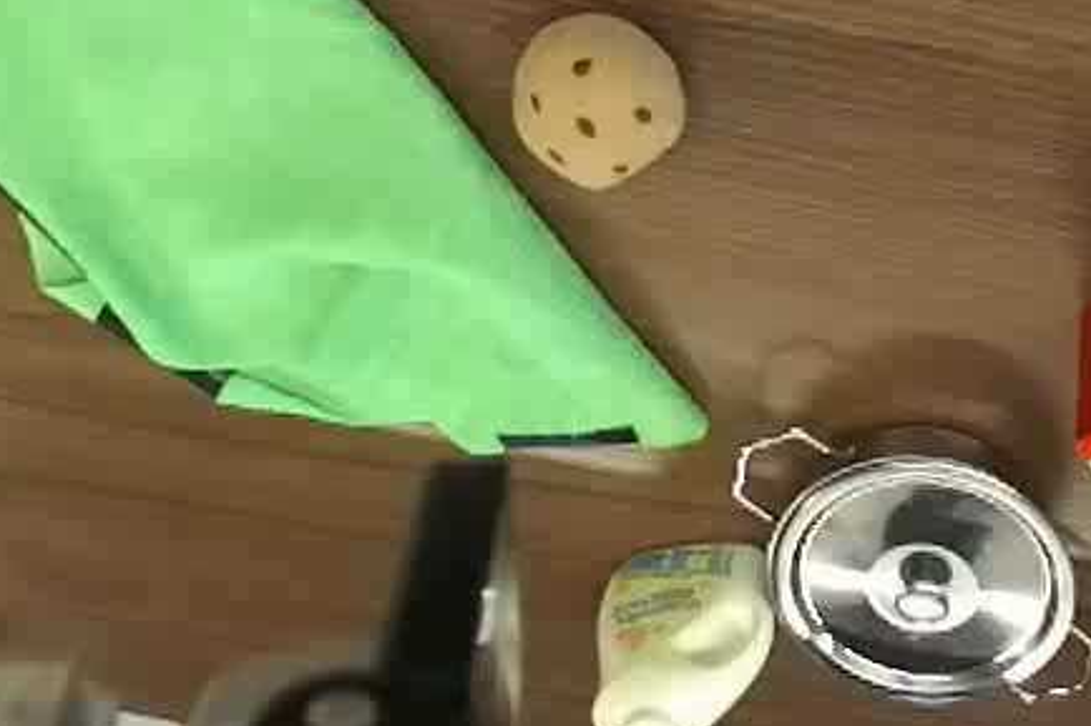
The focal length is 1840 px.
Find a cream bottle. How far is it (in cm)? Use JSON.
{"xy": [690, 644], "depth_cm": 64.2}
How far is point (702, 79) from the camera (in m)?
0.574
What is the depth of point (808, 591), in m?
0.650
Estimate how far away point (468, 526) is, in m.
0.139
